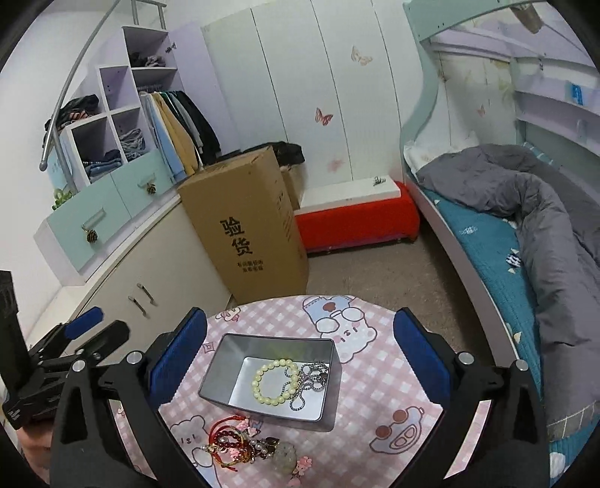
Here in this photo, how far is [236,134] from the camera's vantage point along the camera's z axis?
1415mm

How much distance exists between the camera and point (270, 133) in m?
1.450

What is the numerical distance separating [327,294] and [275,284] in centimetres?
30.6

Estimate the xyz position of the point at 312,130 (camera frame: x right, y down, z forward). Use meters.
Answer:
(0.087, -0.765, 1.414)

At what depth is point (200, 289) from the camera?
3.623 ft

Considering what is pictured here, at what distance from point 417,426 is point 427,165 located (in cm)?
135.2

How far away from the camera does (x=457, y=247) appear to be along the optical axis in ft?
2.616

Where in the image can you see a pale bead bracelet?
[275,380]

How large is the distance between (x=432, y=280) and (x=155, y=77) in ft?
7.117

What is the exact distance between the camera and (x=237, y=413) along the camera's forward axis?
0.212 metres

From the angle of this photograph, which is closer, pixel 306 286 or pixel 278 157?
pixel 278 157

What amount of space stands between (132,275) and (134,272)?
0.019 m

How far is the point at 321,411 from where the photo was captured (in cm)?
16.4

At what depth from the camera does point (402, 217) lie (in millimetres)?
1323

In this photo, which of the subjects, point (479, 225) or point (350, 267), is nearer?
point (479, 225)

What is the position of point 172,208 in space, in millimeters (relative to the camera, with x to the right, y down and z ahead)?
(-609, -174, 983)

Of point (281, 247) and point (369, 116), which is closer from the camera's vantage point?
point (281, 247)

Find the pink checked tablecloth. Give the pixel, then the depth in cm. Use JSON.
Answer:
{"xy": [375, 379], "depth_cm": 23.2}

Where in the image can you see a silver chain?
[308,379]

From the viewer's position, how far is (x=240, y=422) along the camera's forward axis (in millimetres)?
219
